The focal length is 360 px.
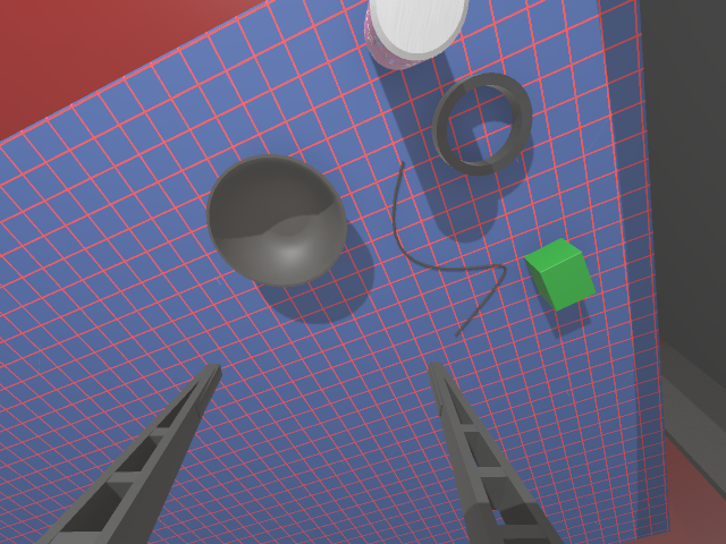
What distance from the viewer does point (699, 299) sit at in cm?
90.9

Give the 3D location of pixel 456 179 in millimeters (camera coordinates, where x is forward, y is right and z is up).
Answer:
(410, 106, 105)

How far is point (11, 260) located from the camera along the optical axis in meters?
0.437

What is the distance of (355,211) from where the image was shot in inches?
16.66

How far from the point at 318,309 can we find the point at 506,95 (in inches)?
12.97

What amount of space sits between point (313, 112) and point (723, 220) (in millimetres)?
891

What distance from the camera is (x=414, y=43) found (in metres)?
0.246

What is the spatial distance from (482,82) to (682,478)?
255.5 centimetres

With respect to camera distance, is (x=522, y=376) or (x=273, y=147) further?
(x=522, y=376)

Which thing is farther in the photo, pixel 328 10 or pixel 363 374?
pixel 363 374

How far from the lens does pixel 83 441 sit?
1.894 feet

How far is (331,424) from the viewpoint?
1.895ft

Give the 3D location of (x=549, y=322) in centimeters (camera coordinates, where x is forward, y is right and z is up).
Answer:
(50.2, 25.9, -7.0)

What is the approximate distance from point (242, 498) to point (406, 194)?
0.615 meters

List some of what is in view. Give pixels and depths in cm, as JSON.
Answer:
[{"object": "can", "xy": [412, 30], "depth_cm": 24.3}, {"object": "block", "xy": [560, 273], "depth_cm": 41.8}, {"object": "bowl", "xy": [276, 220], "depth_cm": 42.1}]

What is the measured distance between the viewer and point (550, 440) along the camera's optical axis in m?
0.611

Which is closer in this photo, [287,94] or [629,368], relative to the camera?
[287,94]

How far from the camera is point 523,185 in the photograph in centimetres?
41.6
